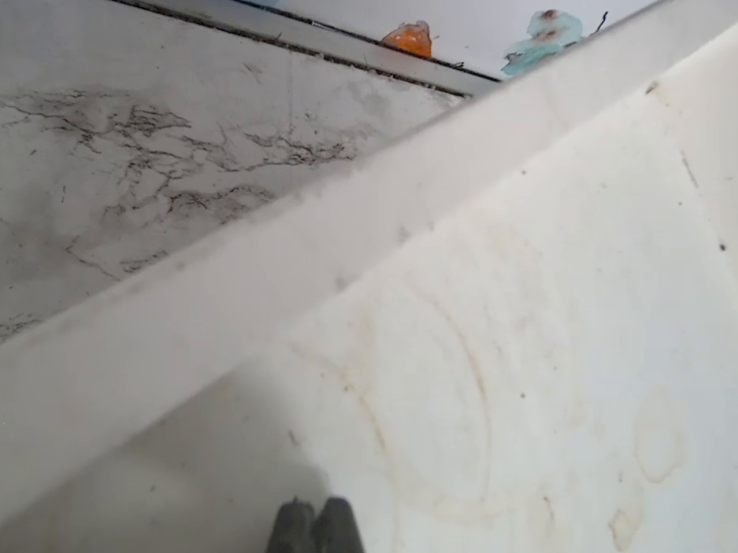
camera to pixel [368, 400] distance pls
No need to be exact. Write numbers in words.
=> one hundred three millimetres
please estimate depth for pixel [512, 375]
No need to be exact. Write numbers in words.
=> one hundred twenty-four millimetres
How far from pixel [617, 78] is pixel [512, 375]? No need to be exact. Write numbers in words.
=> sixty-two millimetres
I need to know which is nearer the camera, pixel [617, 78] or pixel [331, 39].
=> pixel [617, 78]
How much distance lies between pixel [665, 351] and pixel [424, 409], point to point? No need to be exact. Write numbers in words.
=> eighty-two millimetres
